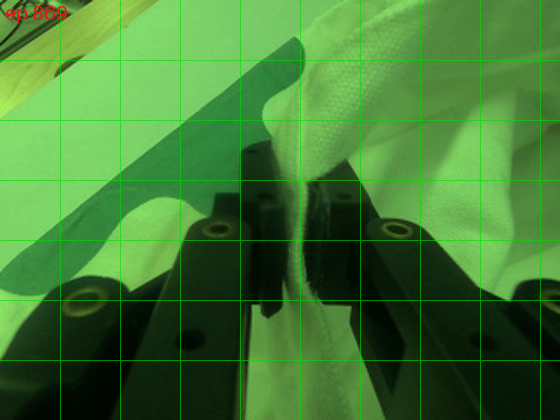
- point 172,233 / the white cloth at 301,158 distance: 5.3 inches
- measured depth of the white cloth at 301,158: 4.0 inches
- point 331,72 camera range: 4.5 inches
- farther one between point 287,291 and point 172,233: point 172,233
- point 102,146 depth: 10.5 inches
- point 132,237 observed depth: 8.5 inches
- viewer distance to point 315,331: 3.6 inches
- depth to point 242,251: 2.9 inches
